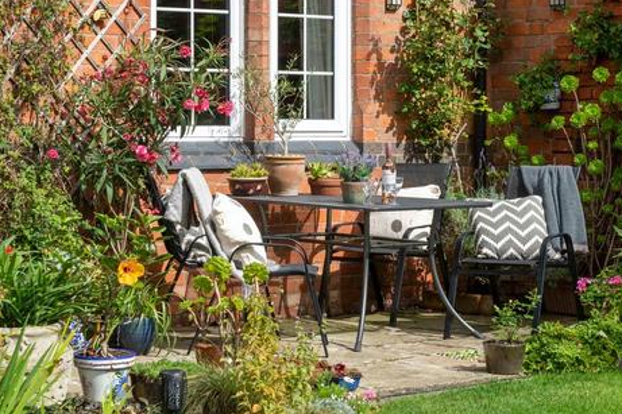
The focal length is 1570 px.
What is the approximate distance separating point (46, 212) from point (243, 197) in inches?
55.2

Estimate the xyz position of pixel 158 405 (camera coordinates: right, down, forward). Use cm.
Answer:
(-57, 74, 589)

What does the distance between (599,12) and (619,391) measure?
3.85m

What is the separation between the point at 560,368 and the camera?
24.4 feet

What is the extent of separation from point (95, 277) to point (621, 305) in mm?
2601

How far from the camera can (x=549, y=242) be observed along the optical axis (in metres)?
9.14

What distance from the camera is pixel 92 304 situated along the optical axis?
6880 millimetres

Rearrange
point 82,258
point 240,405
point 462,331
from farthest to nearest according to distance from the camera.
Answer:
point 462,331
point 82,258
point 240,405

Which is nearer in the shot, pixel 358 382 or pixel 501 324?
pixel 358 382

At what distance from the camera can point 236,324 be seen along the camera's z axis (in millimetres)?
6360

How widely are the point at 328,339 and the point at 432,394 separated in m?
1.83

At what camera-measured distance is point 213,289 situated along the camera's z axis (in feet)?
24.4

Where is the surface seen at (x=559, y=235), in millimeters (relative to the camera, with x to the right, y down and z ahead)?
(1393, 158, 8817)

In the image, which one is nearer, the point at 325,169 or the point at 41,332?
the point at 41,332

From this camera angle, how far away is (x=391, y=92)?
10.4 meters

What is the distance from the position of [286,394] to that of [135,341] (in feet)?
6.45

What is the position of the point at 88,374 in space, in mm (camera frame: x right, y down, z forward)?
(-885, 664, 6285)

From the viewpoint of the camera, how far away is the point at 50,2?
8.55 meters

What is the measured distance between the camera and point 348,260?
1000cm

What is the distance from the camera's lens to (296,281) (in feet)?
32.3

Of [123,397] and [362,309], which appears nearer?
[123,397]

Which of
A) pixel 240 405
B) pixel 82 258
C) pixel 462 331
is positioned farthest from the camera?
pixel 462 331

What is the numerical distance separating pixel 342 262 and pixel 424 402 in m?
3.40
